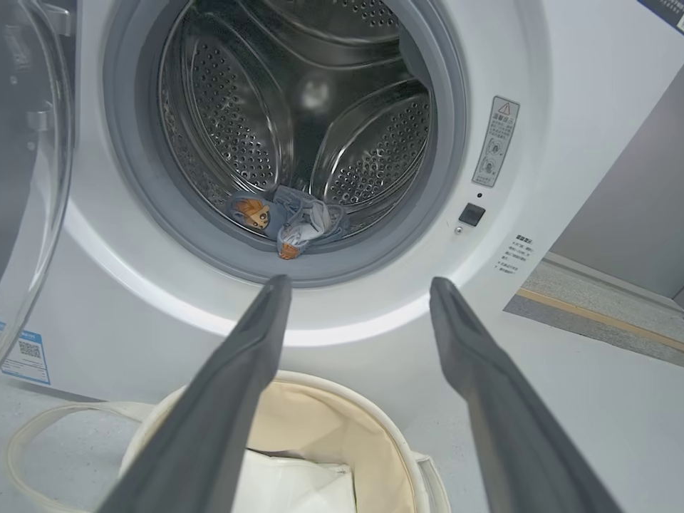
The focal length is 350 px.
Operator: Estimate depth: the point at 81,92.
a) 17.4 cm
b) 30.8 cm
Robot: b
Operator: Which one's nearer, the point at 185,366 or the point at 542,28?
a) the point at 185,366
b) the point at 542,28
Robot: b
Operator: How much further away from here is the point at 350,144 than the point at 498,409?
a) 106.1 cm
b) 59.4 cm
c) 189.7 cm
d) 33.2 cm
Robot: b
Operator: From this vantage point, how far off is the point at 551,125?
a) 29.7 cm
b) 15.5 cm
Robot: a
Operator: If I drew a straight line from the point at 542,28 to the point at 350,144, how long would it be?
a) 42.6 cm
b) 71.8 cm
Robot: a
Operator: Estimate the distance from the camera to the point at 657,429.
a) 59.3 cm
b) 90.1 cm
c) 39.0 cm
Robot: b
Operator: What's the 3D distance the point at 657,429 to the point at 185,366?
a) 304.9 cm
b) 193.0 cm
c) 122.2 cm
Robot: c
